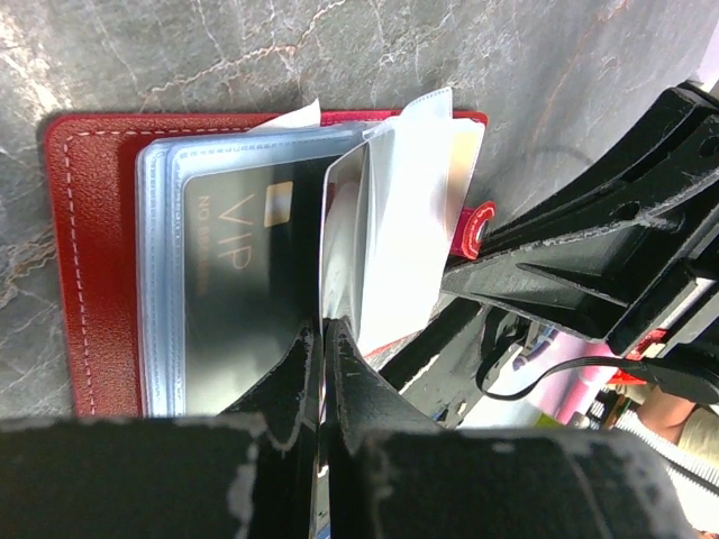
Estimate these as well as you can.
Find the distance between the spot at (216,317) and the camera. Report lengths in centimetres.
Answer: 13.1
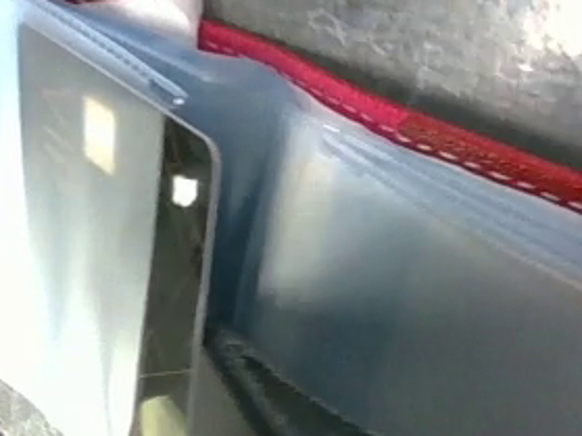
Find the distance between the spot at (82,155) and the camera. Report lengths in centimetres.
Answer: 14.6
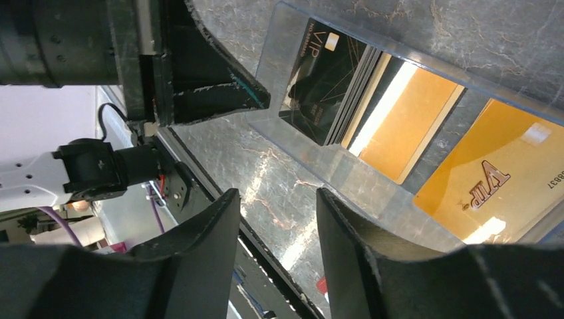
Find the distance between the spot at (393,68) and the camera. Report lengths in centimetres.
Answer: 20.7
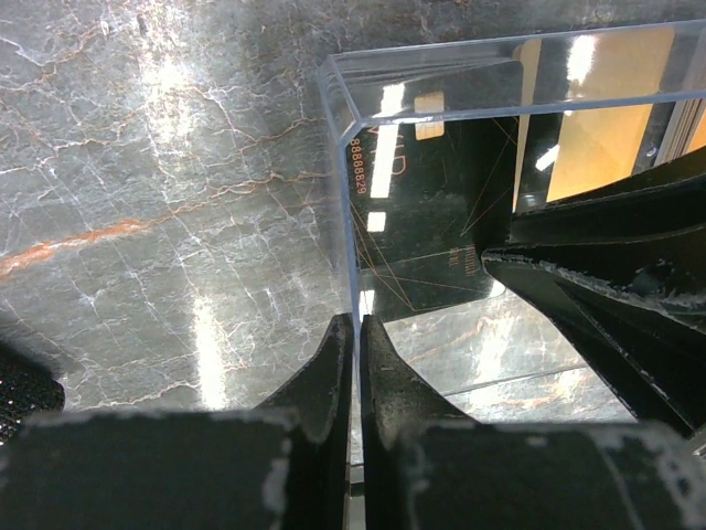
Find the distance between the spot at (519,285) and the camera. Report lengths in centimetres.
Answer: 15.4
